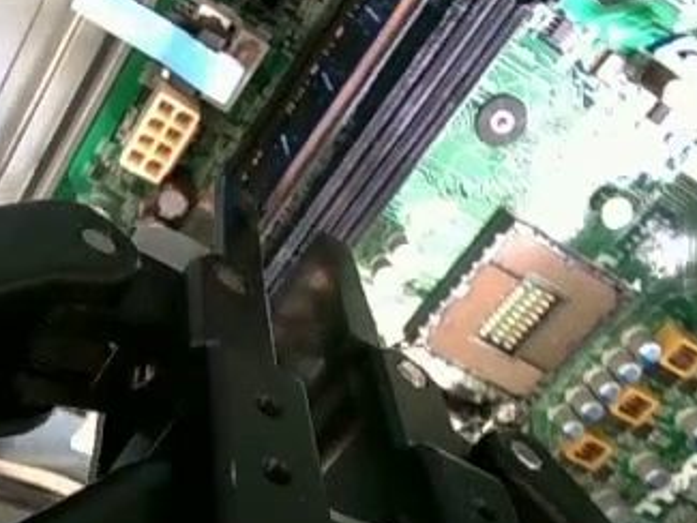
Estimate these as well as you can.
Question: I'm trying to figure out if the ram at (331, 86) or the spot at pixel (86, 464) is closer to the camera. Which?
Answer: the ram at (331, 86)

Question: From the camera, how far is the spot at pixel (342, 464)?
Answer: 11.2 centimetres

Question: What is the depth value of the spot at pixel (369, 226)?
Answer: 20.1 centimetres

Question: Could you tell me how far apart the spot at pixel (447, 127) and the ram at (331, 86) really are?
Answer: 4.7 centimetres

Question: Not the pixel distance, the real one: how far is the spot at pixel (78, 28) from the spot at pixel (86, 464)?
Answer: 12.8 centimetres

Question: Identify the one closer to the camera: the spot at pixel (78, 28) or the spot at pixel (627, 307).
Answer: the spot at pixel (78, 28)

Question: Guess how far the spot at pixel (447, 127) is from the lens.
Answer: 19.9 centimetres

